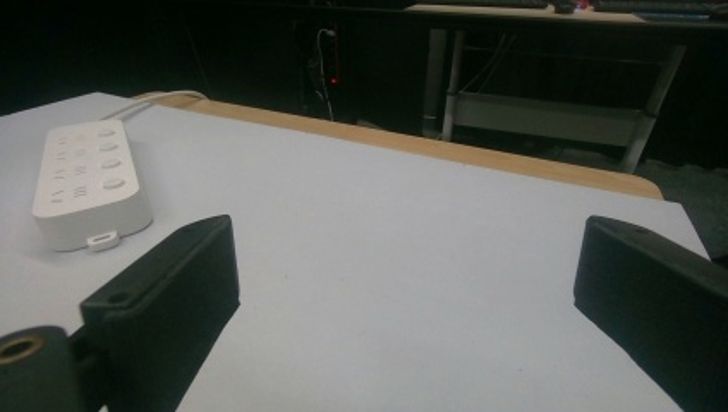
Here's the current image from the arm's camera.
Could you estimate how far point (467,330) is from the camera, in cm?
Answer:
Approximately 21.8cm
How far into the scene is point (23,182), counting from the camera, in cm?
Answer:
Approximately 35.3cm
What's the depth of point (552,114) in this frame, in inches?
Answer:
Approximately 61.3in
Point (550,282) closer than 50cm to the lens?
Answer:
Yes
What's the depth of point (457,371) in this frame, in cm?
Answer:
Approximately 19.5cm
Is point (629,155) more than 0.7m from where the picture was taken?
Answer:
Yes
